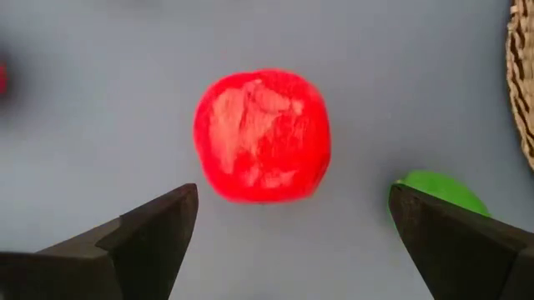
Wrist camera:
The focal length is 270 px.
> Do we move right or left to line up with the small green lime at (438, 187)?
right
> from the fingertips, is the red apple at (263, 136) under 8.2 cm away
yes
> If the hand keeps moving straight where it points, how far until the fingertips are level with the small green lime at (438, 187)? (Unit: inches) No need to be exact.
2
